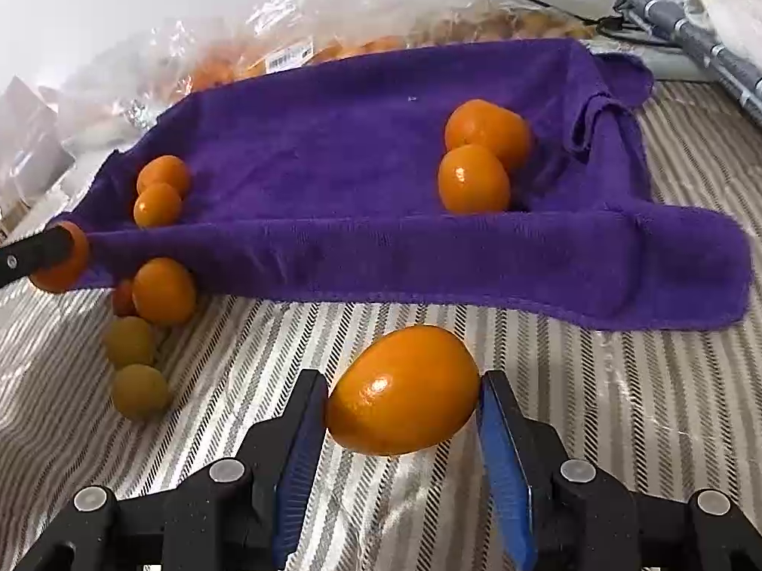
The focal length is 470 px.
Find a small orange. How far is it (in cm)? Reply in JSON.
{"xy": [474, 185], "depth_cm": 19.1}
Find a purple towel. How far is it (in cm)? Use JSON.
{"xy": [311, 198], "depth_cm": 25.5}
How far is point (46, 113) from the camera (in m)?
0.50
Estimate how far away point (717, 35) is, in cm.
21.9
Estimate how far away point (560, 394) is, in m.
0.14
